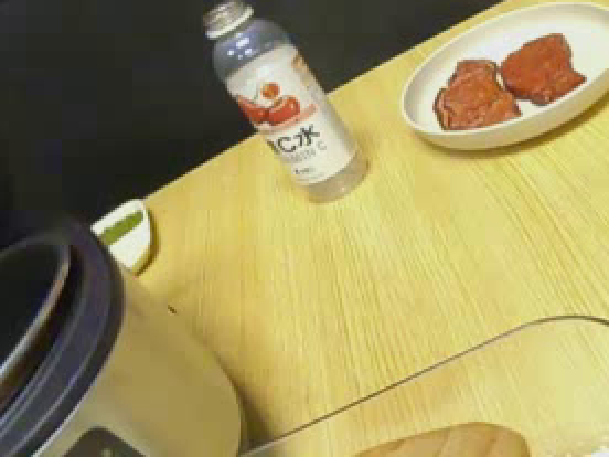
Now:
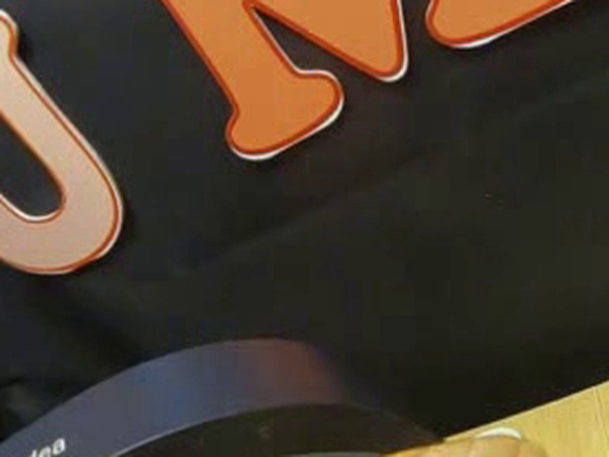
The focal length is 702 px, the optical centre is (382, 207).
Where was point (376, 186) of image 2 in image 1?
[7, 5]
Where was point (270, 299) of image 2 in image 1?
out of view
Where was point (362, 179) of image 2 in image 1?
out of view
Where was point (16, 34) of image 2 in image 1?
out of view
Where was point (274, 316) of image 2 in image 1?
out of view
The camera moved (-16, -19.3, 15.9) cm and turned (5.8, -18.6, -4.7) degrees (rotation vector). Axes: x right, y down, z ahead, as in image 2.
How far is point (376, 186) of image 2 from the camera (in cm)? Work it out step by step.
Match in image 1: (7, 5)
Lens distortion: too large to triangulate
Depth ≈ 66.9 cm
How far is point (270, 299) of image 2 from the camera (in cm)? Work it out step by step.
Match in image 1: out of view, so can't triangulate
Depth ≈ 75.9 cm
